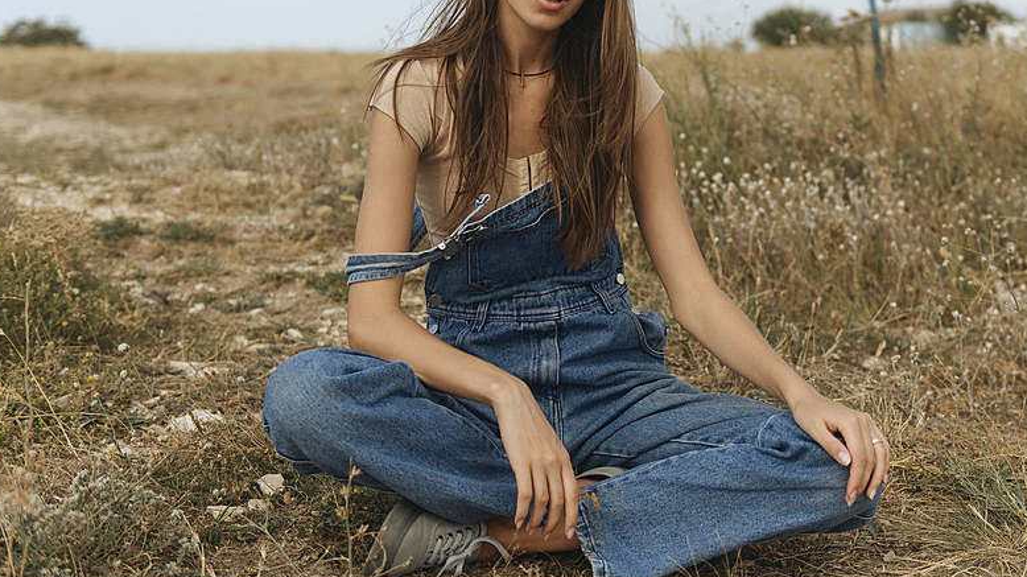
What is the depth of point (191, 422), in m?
2.861
